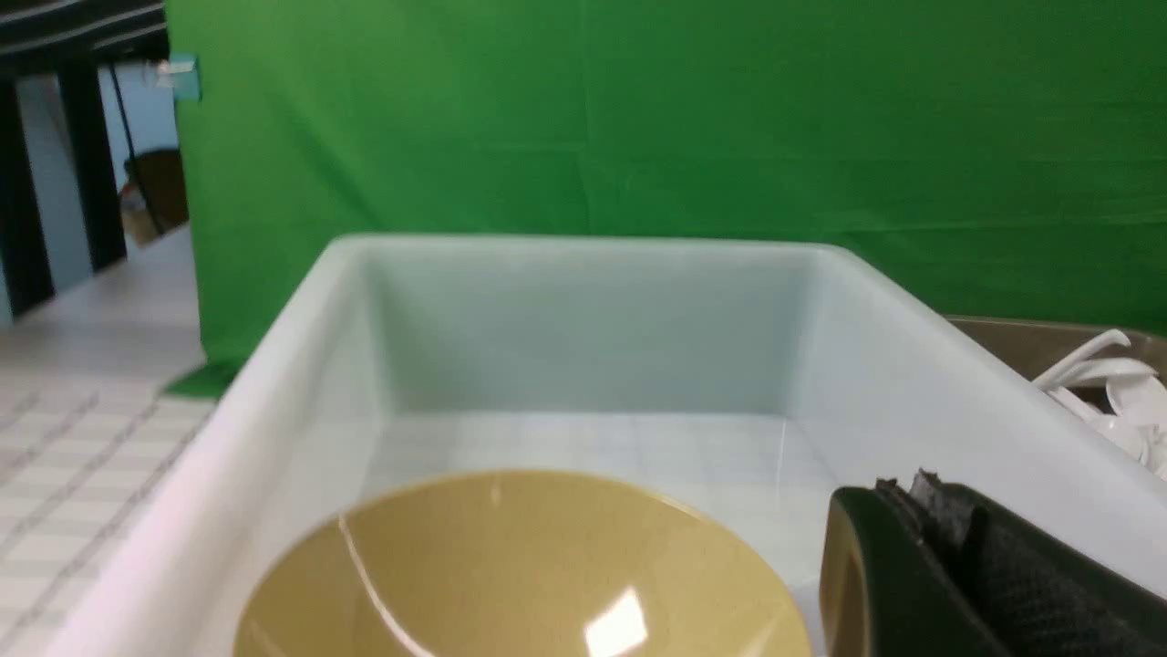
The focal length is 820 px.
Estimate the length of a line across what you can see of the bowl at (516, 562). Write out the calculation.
Real size ≈ 21.5 cm
Edge pixels: (276, 563), (766, 563)
Size in pixels = 766 - 276 = 490 px
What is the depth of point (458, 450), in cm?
62.8
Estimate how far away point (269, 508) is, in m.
0.374
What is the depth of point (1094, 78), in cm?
65.0
